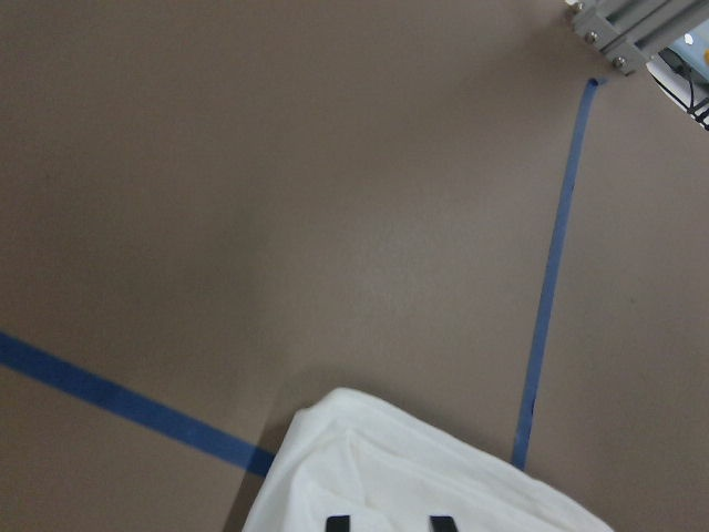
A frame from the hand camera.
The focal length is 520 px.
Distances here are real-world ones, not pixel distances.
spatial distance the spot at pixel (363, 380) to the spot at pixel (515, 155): 19.1 centimeters
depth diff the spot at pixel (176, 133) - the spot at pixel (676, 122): -20.5 centimeters
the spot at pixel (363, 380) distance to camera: 24.9 centimeters
